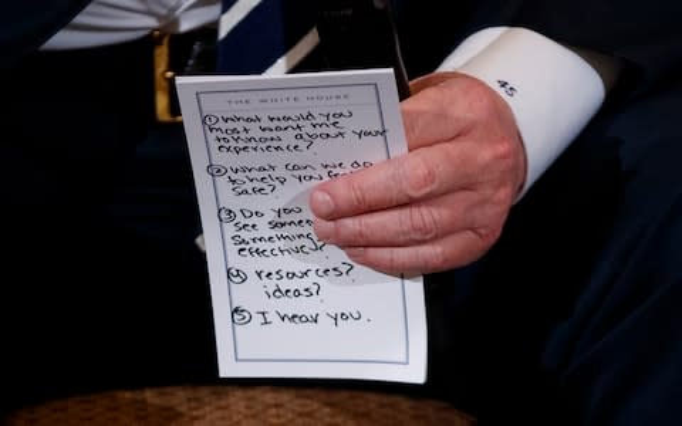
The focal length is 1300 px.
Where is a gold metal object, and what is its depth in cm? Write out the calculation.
Position in the image: (164, 78)
Endpoints: (159, 31), (166, 121)
Span in the image = √((166 - 159)² + (121 - 31)²) = 90 px
Physical span ≈ 5.6 cm
Distance from the camera = focal length × physical span / span in the image = 1300 × 5.6 / 90 = 80.9 cm
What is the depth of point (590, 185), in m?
0.72
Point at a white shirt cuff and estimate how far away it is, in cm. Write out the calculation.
Position in the image: (533, 88)
Endpoints: (479, 31), (577, 135)
Span in the image = √((577 - 479)² + (135 - 31)²) = 143 px
Physical span ≈ 7.9 cm
Distance from the camera = focal length × physical span / span in the image = 1300 × 7.9 / 143 = 71.8 cm
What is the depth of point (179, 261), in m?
0.83
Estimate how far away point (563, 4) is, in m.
0.74
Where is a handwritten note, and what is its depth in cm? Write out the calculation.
Position in the image: (276, 235)
Endpoints: (264, 78), (330, 377)
Span in the image = √((330 - 264)² + (377 - 78)²) = 306 px
Physical span ≈ 14.5 cm
Distance from the camera = focal length × physical span / span in the image = 1300 × 14.5 / 306 = 61.6 cm
